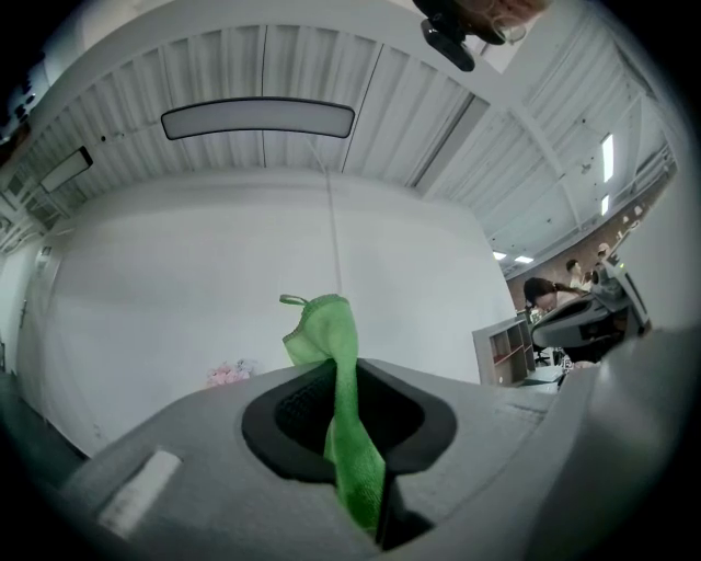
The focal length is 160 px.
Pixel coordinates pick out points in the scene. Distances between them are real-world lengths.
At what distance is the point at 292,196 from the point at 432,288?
1.24m

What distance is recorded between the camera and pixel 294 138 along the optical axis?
105.4cm

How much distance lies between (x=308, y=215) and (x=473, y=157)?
1.77 meters

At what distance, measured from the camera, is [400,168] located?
1.41 m

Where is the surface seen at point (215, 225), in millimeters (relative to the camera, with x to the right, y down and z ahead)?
(-856, -343, 899)

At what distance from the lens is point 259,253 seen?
0.91m

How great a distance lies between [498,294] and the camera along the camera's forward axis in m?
1.34

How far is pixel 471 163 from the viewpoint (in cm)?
129.4

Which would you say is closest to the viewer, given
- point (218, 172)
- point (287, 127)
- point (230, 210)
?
point (287, 127)

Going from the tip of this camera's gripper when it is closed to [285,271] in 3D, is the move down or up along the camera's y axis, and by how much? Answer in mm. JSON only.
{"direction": "up", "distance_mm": 87}

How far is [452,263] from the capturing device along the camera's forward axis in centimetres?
129.2

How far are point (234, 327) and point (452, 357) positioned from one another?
1.34m

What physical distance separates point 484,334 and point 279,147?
214.3 centimetres

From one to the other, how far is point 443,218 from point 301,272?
4.991 ft

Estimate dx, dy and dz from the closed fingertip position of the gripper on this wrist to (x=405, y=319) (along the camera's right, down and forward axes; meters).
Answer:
(0.369, 0.210, 0.865)

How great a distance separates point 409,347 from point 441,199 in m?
1.73

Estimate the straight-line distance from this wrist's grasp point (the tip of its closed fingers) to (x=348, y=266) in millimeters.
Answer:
917

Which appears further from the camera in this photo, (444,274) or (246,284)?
(444,274)

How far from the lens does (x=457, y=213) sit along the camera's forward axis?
1.67m

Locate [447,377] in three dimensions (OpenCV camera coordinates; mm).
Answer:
(667, 657, 880)

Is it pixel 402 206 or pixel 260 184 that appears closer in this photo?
pixel 260 184

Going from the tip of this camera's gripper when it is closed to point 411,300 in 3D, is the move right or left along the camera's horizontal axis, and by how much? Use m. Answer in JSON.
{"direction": "right", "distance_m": 0.426}

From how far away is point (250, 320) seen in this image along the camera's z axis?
759 millimetres

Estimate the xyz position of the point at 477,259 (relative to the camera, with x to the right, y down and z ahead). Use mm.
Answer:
(1356, -185, 1433)

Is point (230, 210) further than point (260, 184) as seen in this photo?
No

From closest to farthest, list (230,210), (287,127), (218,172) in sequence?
(287,127), (230,210), (218,172)

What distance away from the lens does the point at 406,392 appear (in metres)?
0.06
